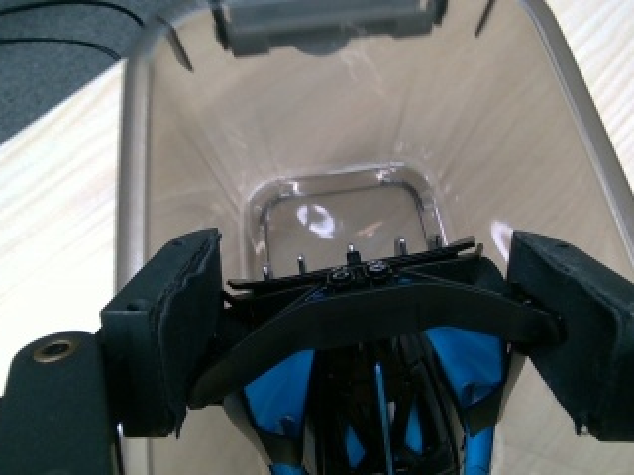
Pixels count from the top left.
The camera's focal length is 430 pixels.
> Depth reading at pixel (533, 282)? Report lengths in m.
0.089 m
> Who is nearer to the camera, the grey latch located at (323, 24) or pixel (109, 92)?
the grey latch located at (323, 24)
> Compare the depth of pixel (76, 200) and pixel (421, 36). Which is farther?
pixel (76, 200)
